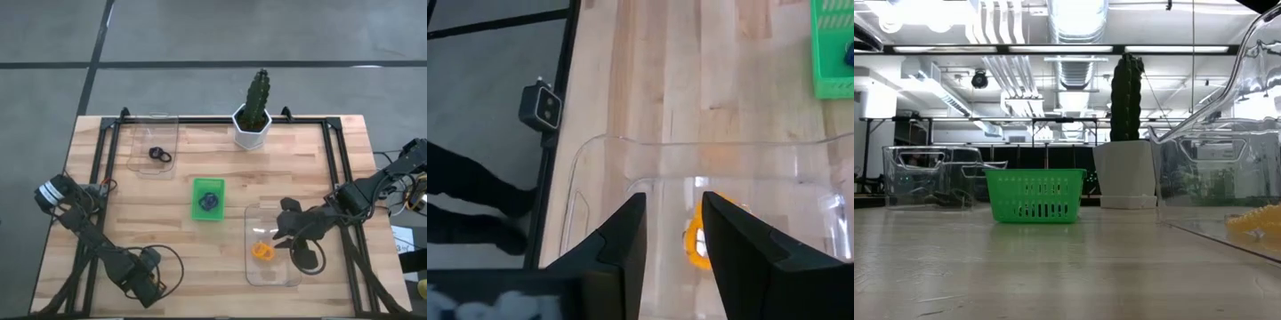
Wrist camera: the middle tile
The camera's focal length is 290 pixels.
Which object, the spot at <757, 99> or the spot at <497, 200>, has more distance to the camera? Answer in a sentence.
That's the spot at <497, 200>.

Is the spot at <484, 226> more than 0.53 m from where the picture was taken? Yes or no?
Yes.

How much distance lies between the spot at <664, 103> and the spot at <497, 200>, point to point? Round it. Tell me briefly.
About 1.02 m.

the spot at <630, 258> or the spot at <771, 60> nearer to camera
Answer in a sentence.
That would be the spot at <630, 258>.

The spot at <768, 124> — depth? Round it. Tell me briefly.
About 0.31 m from the camera.

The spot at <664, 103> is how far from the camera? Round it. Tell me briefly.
Roughly 0.36 m.

